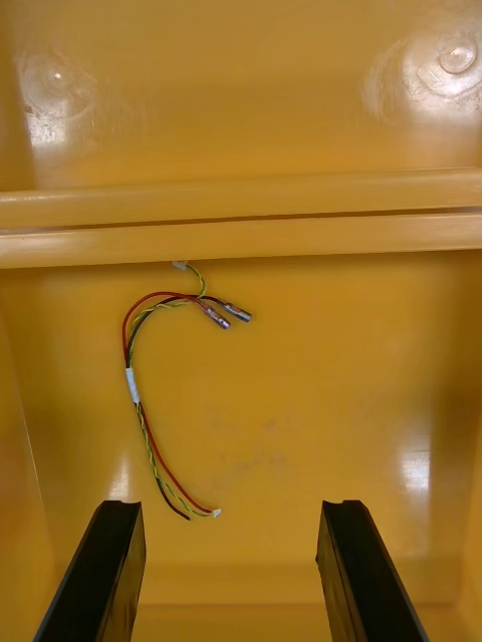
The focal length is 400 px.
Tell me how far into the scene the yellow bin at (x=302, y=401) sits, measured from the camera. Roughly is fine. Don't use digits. ten inches
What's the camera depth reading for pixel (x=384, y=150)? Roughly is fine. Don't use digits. eight inches
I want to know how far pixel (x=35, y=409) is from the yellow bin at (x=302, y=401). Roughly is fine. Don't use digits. seven inches
